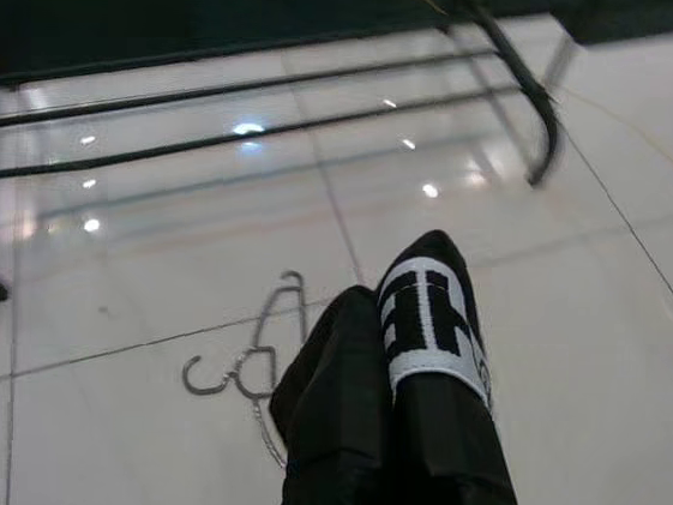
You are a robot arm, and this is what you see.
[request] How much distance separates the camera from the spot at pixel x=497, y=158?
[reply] 99.3 cm.
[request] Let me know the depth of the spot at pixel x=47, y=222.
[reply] 86.7 cm.
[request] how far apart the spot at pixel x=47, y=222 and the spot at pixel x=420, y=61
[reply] 76.4 cm.
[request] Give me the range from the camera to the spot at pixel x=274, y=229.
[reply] 87.6 cm.
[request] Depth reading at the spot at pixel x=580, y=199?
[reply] 95.0 cm.
